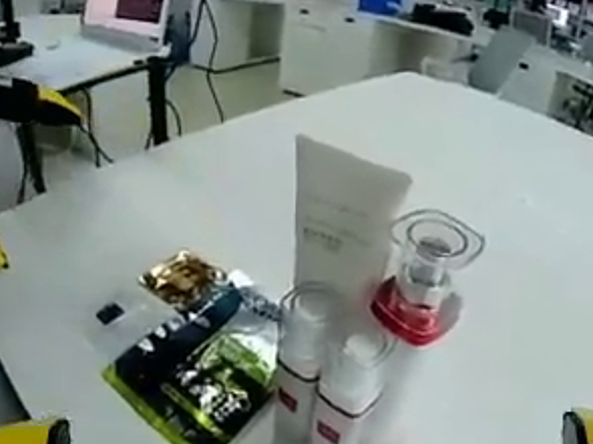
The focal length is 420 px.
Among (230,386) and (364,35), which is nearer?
(230,386)

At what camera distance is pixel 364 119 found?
76.7cm

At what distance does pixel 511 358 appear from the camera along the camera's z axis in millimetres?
317

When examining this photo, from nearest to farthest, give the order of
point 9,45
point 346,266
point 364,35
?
point 346,266, point 9,45, point 364,35

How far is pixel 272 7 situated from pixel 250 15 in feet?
0.748

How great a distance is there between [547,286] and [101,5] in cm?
87.3

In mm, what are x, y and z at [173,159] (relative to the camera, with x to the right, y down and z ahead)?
(-176, -90, 589)

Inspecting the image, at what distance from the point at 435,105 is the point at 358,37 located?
1829 millimetres

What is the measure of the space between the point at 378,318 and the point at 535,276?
0.309m

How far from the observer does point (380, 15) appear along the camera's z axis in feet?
8.092

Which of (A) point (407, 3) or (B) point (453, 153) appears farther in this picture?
(A) point (407, 3)

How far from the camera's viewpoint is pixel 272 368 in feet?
1.001

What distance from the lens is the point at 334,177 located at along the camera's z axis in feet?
0.642

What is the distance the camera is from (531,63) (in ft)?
6.210

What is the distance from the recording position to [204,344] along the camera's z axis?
12.58 inches

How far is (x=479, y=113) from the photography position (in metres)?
0.891

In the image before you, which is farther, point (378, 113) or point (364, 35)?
point (364, 35)

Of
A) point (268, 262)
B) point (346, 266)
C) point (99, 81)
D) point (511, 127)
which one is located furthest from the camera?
point (511, 127)

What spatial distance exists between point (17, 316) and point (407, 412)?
13.60 inches

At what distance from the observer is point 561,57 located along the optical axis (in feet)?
7.873

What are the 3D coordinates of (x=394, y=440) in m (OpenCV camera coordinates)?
(0.066, 0.150, 0.257)

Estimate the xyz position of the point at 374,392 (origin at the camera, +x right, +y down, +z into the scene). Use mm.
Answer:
(37, 82, 191)

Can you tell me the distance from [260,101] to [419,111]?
7.303ft
